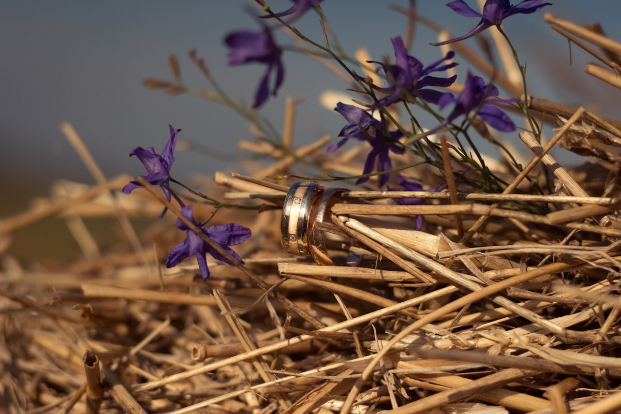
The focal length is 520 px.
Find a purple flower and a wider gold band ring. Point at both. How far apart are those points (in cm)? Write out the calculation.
Purple flower: pixel (412, 77), depth ≈ 13.5 cm
Wider gold band ring: pixel (298, 217), depth ≈ 14.5 cm
Offset across the image ≈ 4.7 cm
Depth offset = 14.5 - 13.5 = 1.0 cm
Total distance = √(offset across the image² + depth offset²) = √(4.7² + 1.0²) = 4.8 cm
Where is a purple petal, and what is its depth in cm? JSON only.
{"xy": [469, 34], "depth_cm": 13.8}
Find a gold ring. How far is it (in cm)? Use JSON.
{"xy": [324, 227], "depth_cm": 15.3}
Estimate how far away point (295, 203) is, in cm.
14.5
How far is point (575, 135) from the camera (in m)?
0.146
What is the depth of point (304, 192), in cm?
14.7
